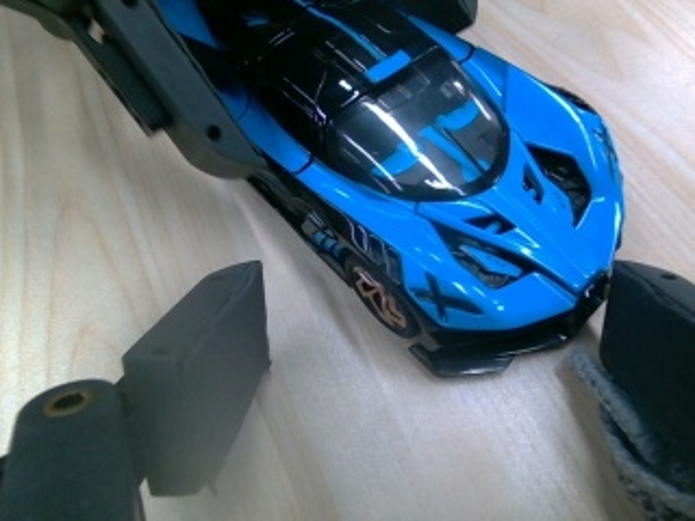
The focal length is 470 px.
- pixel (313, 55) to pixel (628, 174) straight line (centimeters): 9.1
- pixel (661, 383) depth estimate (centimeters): 7.0
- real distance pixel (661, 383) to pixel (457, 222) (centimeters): 4.3
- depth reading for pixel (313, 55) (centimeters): 9.8
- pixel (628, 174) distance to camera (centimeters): 12.4
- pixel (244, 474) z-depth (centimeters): 9.6
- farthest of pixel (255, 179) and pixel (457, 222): pixel (255, 179)
